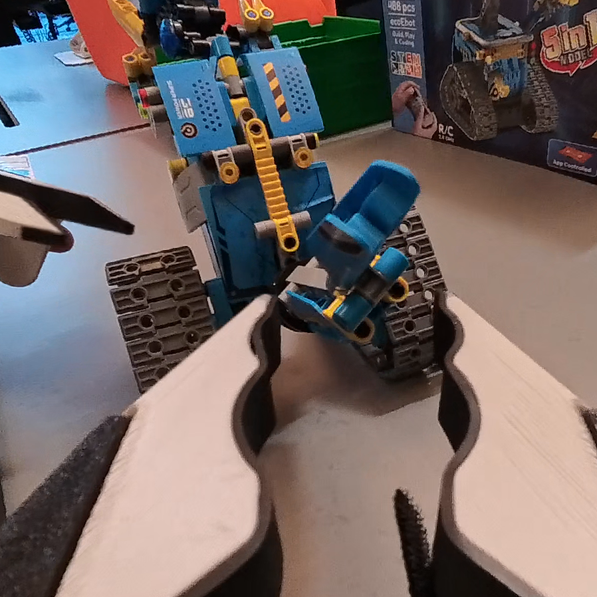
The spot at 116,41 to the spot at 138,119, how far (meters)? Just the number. 0.178
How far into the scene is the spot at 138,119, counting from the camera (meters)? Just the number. 0.849
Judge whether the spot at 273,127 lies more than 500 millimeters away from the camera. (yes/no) no
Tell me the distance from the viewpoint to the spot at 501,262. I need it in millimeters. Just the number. 378
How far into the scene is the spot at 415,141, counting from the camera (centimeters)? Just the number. 63.4
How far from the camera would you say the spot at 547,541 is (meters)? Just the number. 0.064
